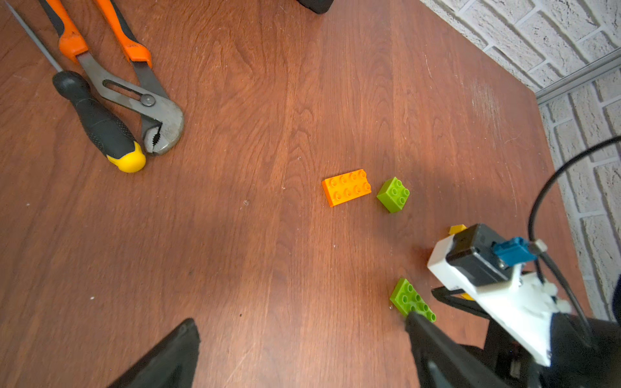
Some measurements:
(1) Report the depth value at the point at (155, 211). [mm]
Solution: Its depth is about 195 mm.
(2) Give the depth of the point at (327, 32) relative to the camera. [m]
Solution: Around 0.345 m.
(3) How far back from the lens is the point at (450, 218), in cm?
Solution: 35.8 cm, roughly.
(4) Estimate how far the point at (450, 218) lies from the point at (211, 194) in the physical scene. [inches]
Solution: About 14.2 in, straight-line.
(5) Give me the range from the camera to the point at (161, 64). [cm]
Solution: Somewhere near 22.6 cm.
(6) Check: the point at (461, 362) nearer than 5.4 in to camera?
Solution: yep
